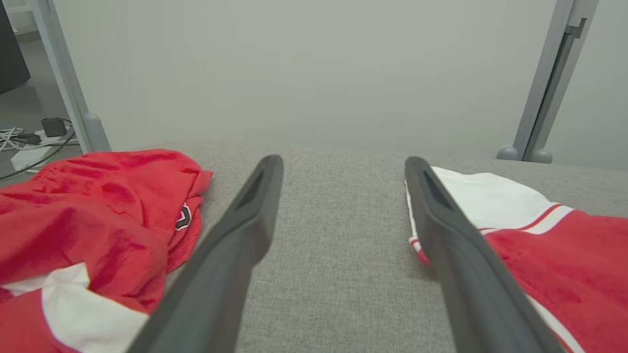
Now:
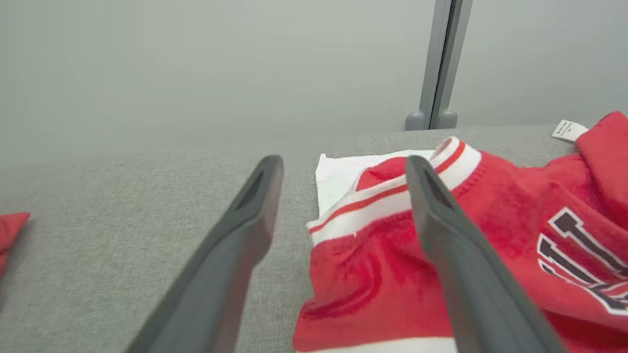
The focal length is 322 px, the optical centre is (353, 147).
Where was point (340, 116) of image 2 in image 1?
[433, 141]
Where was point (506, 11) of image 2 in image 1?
[617, 60]
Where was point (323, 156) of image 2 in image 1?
[435, 167]
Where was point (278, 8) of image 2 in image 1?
[396, 39]
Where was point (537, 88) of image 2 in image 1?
out of view
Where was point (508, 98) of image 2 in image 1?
[610, 147]
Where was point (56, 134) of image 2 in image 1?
[197, 123]
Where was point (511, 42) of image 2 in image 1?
[619, 90]
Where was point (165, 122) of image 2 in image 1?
[282, 125]
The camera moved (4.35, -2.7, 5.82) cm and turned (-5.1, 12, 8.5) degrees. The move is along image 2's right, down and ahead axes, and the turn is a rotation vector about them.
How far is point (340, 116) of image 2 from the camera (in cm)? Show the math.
In image 1: (433, 141)
Lens distortion: small
Without the rotation = (433, 141) rotated by (5.1, -12, -8.5) degrees = (361, 106)
Disparity in x = 361 - 340 = 21 px
Pixels from centre = 361 - 353 = 8 px
Depth = (focal length * move right - pixels from centre * move ahead) / disparity = (322 * 4.35 - 8 * 5.82) / 21 = (1400.7 - 46.56) / 21 = 1354.14 / 21 = 64.5 cm
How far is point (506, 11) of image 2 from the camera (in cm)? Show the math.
In image 1: (617, 60)
Lens distortion: too large to triangulate
Depth by eye: about 56.7 cm
